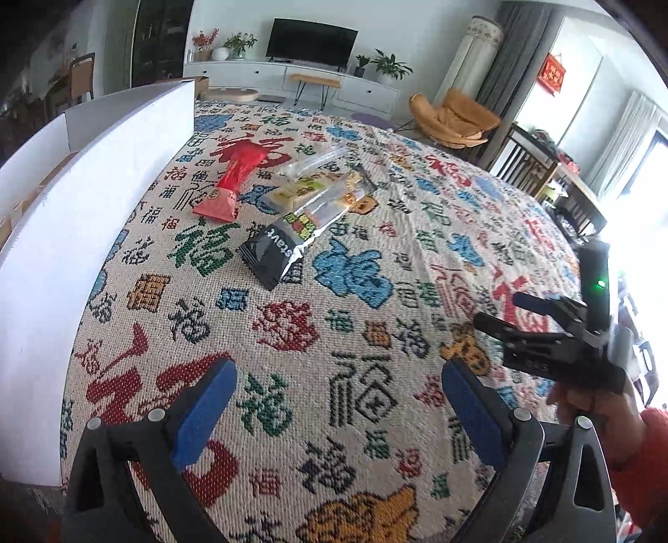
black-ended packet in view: Yes.
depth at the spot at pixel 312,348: 18.1 centimeters.
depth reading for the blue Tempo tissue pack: Not in the image.
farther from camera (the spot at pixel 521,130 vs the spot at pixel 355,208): The spot at pixel 521,130.
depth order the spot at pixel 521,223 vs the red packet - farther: The spot at pixel 521,223.
